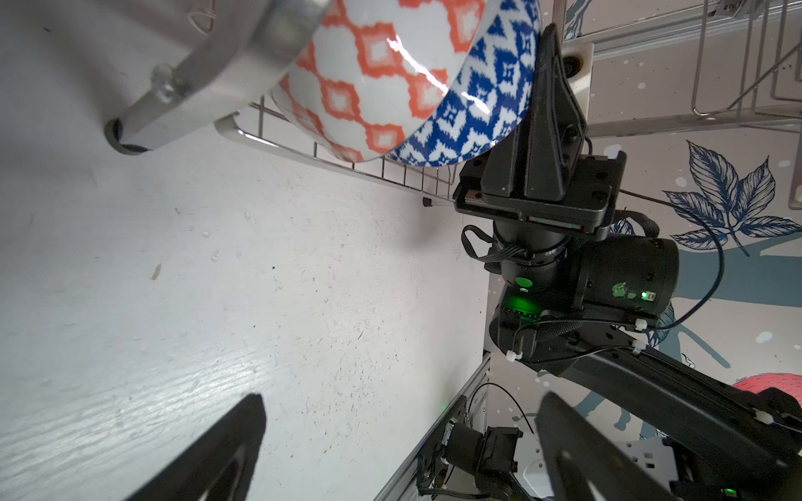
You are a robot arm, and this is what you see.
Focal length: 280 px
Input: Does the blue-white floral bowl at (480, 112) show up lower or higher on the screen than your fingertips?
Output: higher
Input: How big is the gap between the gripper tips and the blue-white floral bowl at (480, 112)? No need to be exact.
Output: 121mm
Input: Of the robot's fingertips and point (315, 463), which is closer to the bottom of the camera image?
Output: point (315, 463)
